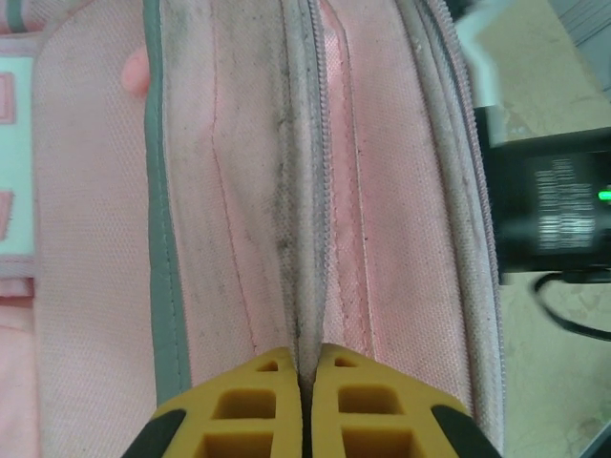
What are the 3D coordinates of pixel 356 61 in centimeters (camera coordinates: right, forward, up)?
(1.6, 10.7, 4.7)

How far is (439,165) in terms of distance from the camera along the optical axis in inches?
3.96

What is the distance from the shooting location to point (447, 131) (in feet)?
0.325

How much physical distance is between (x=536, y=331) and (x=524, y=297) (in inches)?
1.38

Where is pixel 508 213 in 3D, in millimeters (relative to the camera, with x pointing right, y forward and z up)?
(78, 139, 5)

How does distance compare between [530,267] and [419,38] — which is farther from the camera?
[530,267]

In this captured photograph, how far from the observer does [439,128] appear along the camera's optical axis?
100 mm

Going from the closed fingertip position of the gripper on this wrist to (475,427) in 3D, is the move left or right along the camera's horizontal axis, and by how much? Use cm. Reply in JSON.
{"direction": "right", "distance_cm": 2.6}

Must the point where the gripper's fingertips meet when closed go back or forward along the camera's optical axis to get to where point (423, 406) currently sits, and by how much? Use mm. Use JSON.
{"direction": "back", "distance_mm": 31}

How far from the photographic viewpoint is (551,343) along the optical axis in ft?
1.214

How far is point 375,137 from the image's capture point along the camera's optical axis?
4.21 inches

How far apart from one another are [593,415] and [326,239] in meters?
0.441

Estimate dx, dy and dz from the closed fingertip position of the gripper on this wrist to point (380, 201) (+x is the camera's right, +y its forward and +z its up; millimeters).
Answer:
(22, 13, 41)

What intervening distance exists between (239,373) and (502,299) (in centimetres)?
36.0

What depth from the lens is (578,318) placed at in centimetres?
38.5

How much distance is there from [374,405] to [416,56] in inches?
3.59

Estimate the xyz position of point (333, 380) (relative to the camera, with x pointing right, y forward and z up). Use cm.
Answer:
(0.6, 7.2, -3.0)

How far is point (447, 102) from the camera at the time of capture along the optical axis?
0.100 m

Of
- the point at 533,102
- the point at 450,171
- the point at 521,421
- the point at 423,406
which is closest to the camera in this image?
the point at 423,406

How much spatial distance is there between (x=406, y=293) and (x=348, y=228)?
0.93 inches

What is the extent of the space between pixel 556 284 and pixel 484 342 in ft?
1.223

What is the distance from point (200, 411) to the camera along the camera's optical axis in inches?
2.49

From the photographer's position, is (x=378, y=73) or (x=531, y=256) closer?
(x=378, y=73)

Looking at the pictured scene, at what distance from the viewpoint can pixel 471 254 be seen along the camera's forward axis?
3.68 inches

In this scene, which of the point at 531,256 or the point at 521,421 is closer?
the point at 531,256

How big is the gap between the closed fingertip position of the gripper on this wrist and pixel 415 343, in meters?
0.028

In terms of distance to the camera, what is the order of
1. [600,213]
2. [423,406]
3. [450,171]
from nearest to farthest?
[423,406], [450,171], [600,213]
